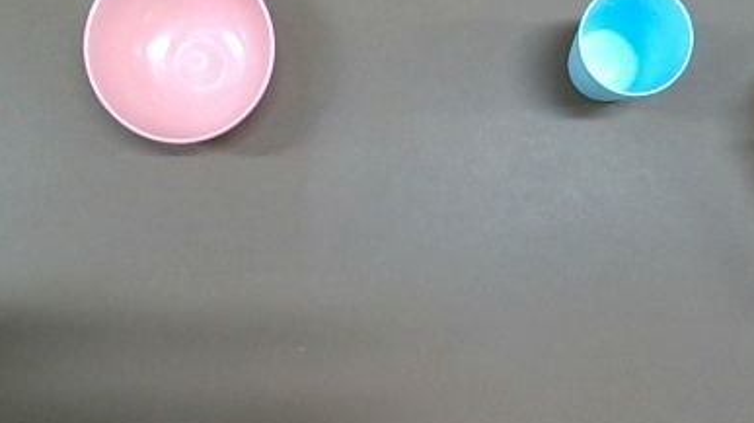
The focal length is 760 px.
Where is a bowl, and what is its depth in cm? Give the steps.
Pixel: (178, 45)
Endpoints: (84, 46), (273, 46)
Span in the image = 273 - 84 = 189 px
Physical span ≈ 13.3 cm
Distance from the camera = focal length * physical span / span in the image = 760 * 13.3 / 189 = 53.5 cm
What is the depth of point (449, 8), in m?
0.575
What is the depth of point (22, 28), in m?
0.576
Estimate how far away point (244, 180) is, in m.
0.580
